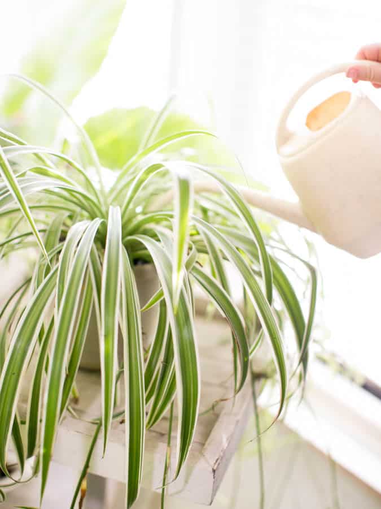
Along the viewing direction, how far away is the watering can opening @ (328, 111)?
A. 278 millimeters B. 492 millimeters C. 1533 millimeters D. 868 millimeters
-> D
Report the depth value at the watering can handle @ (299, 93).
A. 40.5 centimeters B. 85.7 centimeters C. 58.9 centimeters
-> B
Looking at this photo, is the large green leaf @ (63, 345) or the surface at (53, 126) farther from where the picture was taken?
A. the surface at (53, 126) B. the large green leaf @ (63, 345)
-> A
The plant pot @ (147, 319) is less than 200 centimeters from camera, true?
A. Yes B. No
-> A
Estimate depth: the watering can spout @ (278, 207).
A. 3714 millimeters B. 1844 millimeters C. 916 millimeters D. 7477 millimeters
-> C
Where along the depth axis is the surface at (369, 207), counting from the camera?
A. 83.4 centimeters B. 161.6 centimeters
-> A
